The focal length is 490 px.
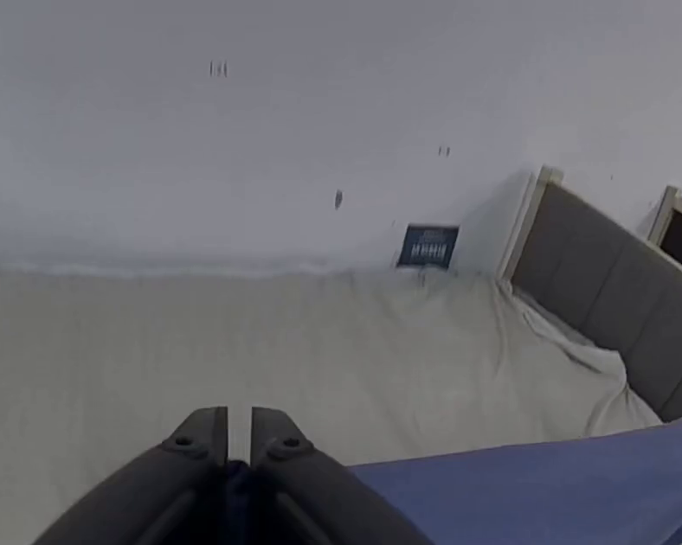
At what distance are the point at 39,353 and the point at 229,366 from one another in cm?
34.1

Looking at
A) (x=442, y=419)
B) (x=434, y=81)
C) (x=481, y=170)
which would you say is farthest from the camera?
(x=481, y=170)

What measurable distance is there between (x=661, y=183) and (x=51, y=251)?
2.109 metres

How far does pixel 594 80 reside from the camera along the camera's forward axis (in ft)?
4.347

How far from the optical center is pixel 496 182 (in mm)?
1376

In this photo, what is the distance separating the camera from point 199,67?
930mm

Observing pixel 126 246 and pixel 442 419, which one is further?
pixel 126 246

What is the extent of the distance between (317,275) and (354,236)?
0.163 meters

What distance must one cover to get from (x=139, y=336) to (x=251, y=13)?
694 mm

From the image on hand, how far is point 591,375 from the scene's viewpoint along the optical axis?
1.034 meters

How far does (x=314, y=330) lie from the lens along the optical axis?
39.95 inches

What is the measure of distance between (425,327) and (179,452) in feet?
3.439

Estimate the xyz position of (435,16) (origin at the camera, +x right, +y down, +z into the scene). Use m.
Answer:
(0.247, -0.596, 1.053)

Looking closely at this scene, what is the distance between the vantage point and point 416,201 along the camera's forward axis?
1.307 meters

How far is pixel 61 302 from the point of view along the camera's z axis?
86.3 centimetres

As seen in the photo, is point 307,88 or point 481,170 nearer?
point 307,88

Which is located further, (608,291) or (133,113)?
(608,291)

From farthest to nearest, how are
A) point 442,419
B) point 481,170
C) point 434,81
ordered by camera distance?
point 481,170
point 434,81
point 442,419

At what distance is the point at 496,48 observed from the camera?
45.45 inches

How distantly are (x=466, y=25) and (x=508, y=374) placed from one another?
81.6cm

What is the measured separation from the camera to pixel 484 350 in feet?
3.516

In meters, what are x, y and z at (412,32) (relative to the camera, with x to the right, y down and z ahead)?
(0.185, -0.552, 1.057)

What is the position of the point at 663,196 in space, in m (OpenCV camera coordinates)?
(1.344, -0.260, 1.763)
